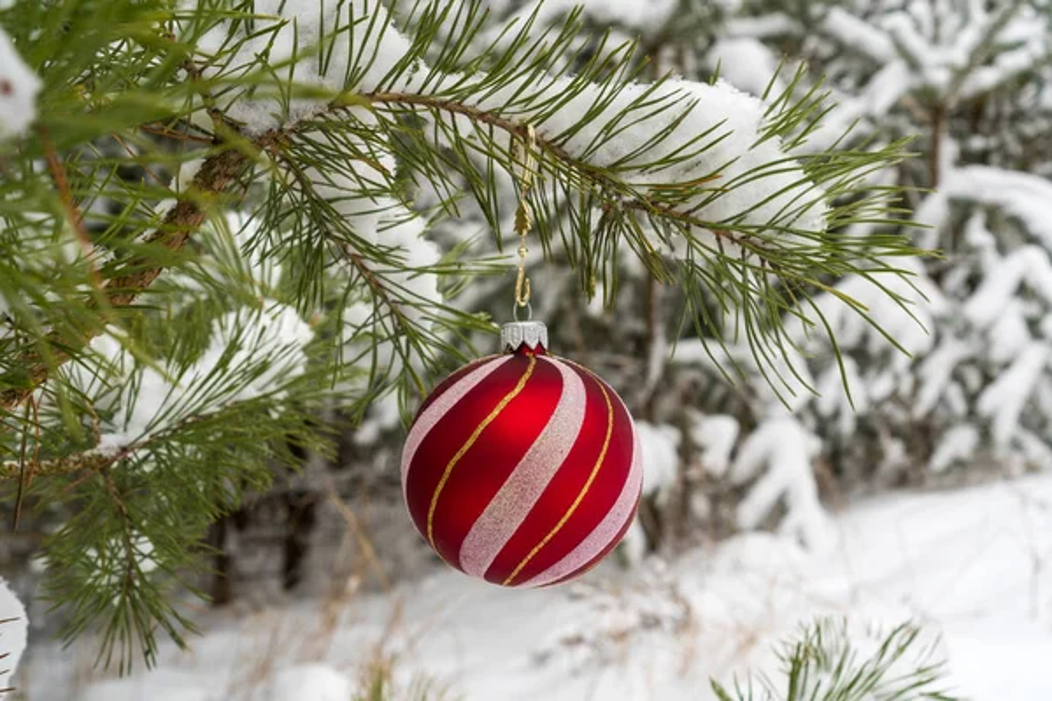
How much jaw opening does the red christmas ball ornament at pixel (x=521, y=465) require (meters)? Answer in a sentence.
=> The red christmas ball ornament at pixel (x=521, y=465) is roughly 0.08 meters across.
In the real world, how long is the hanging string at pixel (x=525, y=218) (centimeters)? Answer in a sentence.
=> The physical length of the hanging string at pixel (x=525, y=218) comes to roughly 7 centimeters.
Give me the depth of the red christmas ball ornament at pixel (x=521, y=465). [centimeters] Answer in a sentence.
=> The camera sees the red christmas ball ornament at pixel (x=521, y=465) at a depth of 42 centimeters.
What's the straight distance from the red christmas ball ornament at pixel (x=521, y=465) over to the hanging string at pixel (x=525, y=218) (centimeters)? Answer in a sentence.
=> The vector from the red christmas ball ornament at pixel (x=521, y=465) to the hanging string at pixel (x=525, y=218) has a length of 9 centimeters.
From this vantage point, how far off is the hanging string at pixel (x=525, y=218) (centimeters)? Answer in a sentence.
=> From the lens, the hanging string at pixel (x=525, y=218) is about 44 centimeters away.
